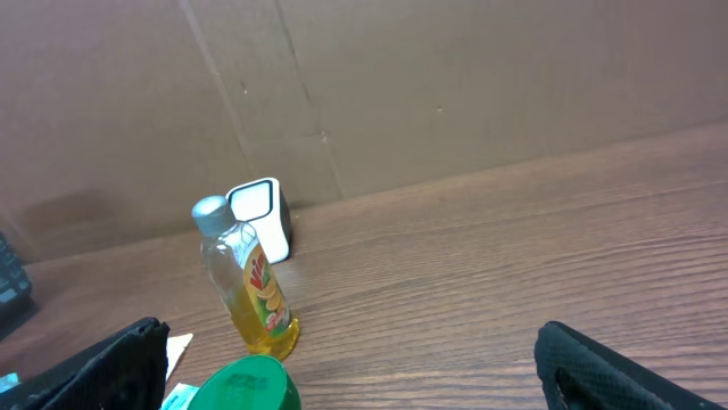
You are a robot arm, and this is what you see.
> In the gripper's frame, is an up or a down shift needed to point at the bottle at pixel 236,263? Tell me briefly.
Move the gripper down.
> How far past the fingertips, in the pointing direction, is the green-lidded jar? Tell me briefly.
That'd be 0.087 metres.
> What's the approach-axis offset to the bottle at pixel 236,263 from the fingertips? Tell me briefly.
0.192 metres more.
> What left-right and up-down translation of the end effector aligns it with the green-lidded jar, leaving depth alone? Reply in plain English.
0.068 metres left and 0.126 metres down in the gripper's own frame.
